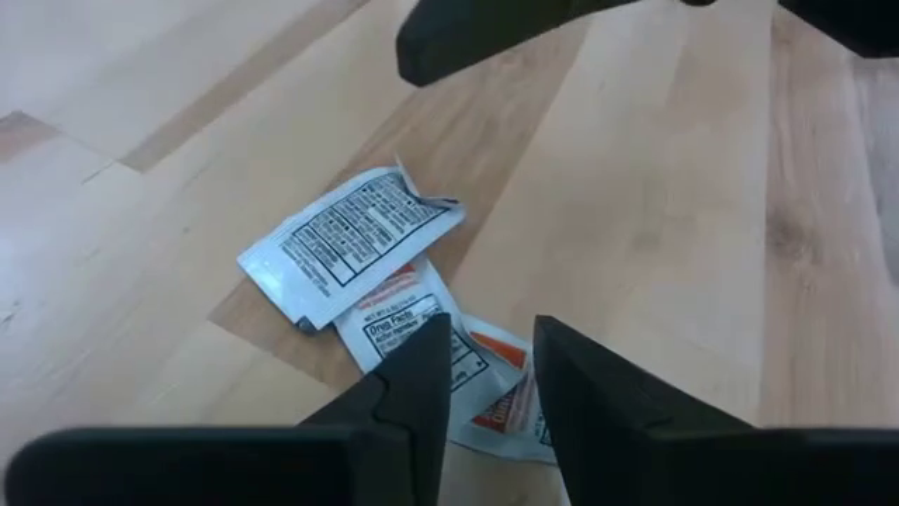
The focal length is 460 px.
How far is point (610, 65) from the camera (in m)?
0.198
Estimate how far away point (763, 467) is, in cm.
3.9
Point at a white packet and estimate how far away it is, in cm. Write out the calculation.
Pixel: (342, 245)
Opposite edges: (271, 299), (415, 189)
Span in pixels = sqrt((415 - 271)^2 + (299 - 189)^2) = 181 px
Physical span: about 5.0 cm
Distance = focal length * physical span / span in pixels = 460 * 5.0 / 181 = 12.7 cm
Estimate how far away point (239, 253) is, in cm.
11.5
